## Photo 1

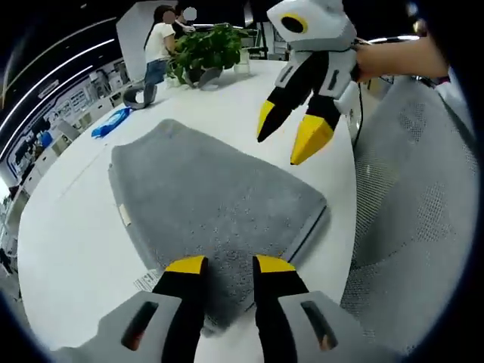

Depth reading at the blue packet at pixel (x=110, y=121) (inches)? The camera is 17.9 inches from the blue packet at pixel (x=110, y=121).
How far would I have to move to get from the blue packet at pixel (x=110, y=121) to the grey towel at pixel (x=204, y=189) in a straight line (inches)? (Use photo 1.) 23.1 inches
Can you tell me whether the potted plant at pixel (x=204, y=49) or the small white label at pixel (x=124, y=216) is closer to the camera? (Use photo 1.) Should be the small white label.
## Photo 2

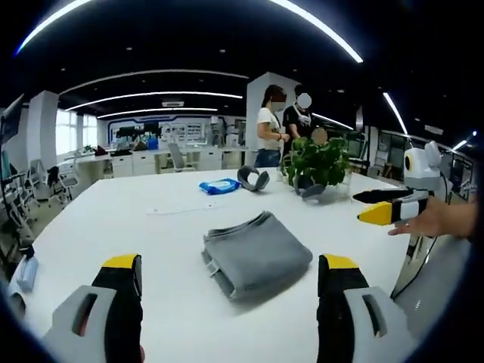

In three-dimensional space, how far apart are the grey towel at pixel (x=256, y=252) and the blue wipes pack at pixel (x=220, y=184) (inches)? I get 20.1 inches.
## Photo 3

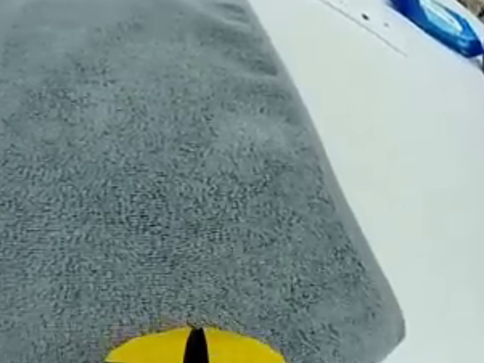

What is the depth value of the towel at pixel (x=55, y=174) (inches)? The camera is 5.0 inches from the towel at pixel (x=55, y=174).
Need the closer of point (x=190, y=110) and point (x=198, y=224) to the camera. Point (x=198, y=224) sits closer.
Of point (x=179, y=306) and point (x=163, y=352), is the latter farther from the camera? No
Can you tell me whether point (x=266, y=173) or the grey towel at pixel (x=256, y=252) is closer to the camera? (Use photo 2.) The grey towel at pixel (x=256, y=252) is nearer.
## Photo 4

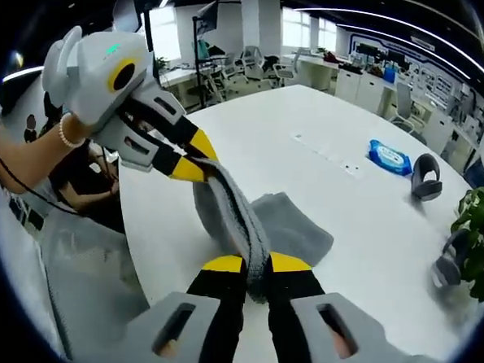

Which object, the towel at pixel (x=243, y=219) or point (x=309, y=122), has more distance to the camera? Point (x=309, y=122) lies farther out.
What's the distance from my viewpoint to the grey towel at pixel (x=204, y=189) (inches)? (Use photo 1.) Estimated at 7.6 inches.
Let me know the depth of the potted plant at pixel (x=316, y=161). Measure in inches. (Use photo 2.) Around 26.6 inches.
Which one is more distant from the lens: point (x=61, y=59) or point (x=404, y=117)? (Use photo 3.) Farther: point (x=404, y=117)
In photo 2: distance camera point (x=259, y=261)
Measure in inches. I'd estimate 9.9 inches.
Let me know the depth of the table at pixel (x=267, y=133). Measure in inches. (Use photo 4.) Roughly 23.0 inches.
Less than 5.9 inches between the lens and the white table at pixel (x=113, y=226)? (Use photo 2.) No
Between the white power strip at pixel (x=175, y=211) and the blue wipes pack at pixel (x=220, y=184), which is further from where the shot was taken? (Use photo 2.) The more distant is the blue wipes pack.
